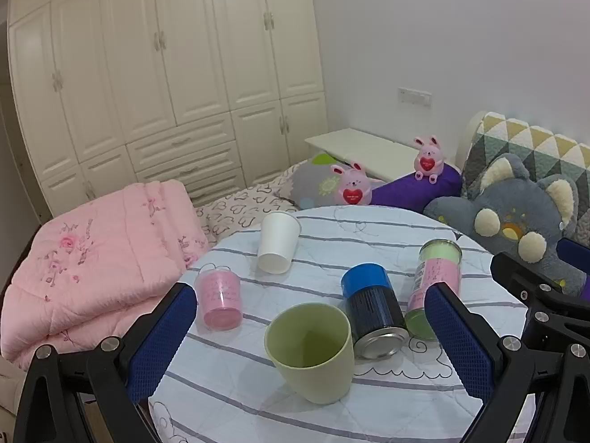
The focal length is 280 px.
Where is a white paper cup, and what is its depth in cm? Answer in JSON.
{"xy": [281, 228], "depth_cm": 44.3}
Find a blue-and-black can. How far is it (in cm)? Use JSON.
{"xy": [375, 316], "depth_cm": 27.6}
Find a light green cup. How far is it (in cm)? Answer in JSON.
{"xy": [308, 340], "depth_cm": 26.9}
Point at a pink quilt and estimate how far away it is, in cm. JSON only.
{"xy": [99, 267], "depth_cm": 72.1}
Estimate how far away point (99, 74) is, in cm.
126.3
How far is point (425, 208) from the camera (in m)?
0.889
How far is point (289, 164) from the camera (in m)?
2.229
